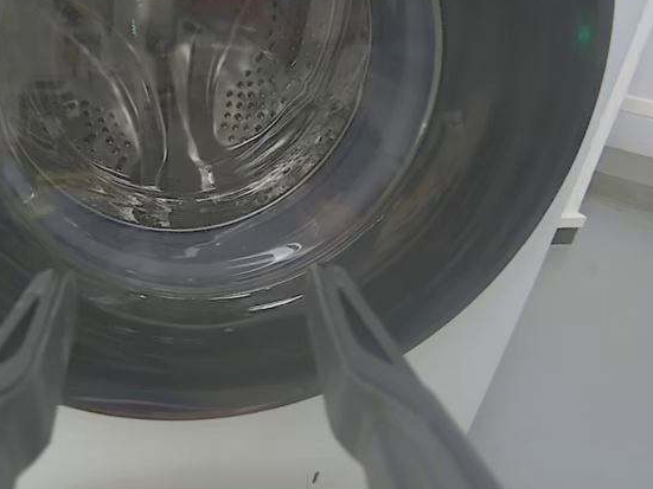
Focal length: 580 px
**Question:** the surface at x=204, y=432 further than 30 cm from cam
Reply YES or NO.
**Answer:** YES.

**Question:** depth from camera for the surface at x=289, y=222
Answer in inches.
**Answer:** Around 18.1 in.

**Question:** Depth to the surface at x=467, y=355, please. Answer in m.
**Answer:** Around 0.568 m.

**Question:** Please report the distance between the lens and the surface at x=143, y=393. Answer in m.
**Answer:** Around 0.421 m.

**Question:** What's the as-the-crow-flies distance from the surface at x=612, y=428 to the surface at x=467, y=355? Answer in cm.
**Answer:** Around 45.5 cm.

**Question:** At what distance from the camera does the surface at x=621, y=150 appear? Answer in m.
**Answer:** Around 1.892 m.

